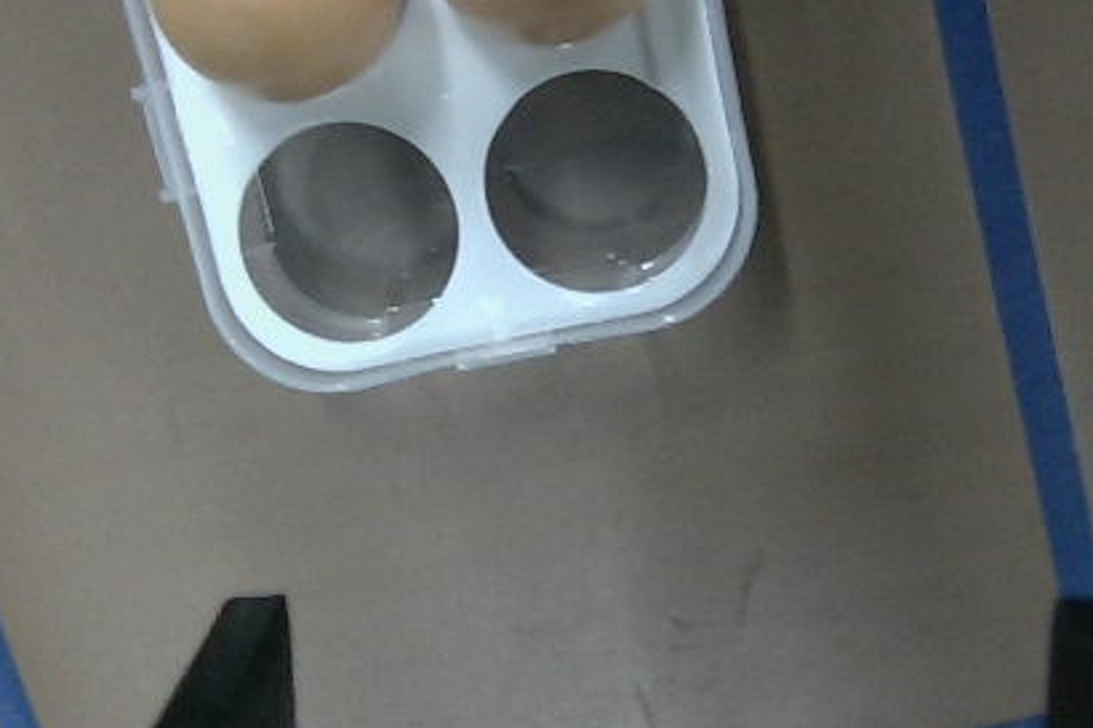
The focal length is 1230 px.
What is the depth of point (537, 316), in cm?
23.0
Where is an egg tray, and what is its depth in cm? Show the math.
Location: (494, 198)
Endpoints: (150, 122), (721, 15)
Size in pixels = √((721 − 150)² + (122 − 15)²) = 581 px
Physical size ≈ 10.4 cm
Distance = focal length × physical size / size in pixels = 1230 × 10.4 / 581 = 22.0 cm
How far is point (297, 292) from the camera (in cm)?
24.3
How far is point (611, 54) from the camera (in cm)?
22.1
